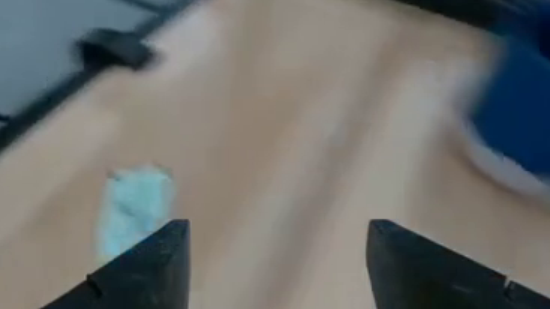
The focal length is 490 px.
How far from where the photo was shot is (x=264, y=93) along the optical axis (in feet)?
1.139

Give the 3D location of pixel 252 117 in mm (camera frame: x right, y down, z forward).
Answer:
(-16, -25, 326)

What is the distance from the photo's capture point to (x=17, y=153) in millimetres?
270

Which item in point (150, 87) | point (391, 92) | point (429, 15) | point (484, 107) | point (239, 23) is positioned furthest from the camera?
point (429, 15)

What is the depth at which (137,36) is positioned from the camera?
37.0 centimetres

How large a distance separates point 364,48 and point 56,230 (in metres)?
0.283

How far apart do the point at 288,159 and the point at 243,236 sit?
66mm

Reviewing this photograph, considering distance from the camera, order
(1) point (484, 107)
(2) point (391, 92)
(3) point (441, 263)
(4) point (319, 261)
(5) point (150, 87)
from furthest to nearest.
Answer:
(2) point (391, 92) → (5) point (150, 87) → (1) point (484, 107) → (4) point (319, 261) → (3) point (441, 263)

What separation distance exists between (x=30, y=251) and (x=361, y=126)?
219mm

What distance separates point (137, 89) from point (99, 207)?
0.105m

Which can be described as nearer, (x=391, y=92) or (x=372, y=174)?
(x=372, y=174)

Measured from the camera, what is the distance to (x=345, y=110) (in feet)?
1.139

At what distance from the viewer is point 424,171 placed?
0.314m

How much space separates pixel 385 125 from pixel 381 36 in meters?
0.121

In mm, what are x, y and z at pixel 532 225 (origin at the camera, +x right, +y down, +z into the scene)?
(149, 41, 296)

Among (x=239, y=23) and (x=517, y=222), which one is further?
(x=239, y=23)

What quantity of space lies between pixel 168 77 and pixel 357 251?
0.591ft

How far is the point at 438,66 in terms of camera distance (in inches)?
16.00

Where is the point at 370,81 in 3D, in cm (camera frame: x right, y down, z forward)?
(7.2, -5.5, 37.8)

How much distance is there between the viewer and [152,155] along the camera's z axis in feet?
0.940

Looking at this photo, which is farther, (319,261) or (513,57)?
(513,57)

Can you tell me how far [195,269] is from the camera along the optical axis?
237 millimetres

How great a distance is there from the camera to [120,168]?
27.5cm
